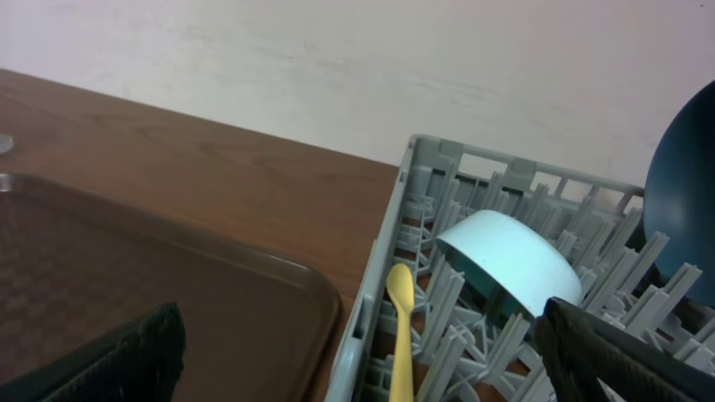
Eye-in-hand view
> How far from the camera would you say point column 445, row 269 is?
12.3 inches
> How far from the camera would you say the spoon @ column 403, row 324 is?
11.2 inches
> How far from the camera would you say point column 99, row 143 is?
20.1 inches
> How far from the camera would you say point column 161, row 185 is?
17.5 inches
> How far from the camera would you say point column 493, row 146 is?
21.7 inches
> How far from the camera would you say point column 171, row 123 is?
23.9 inches
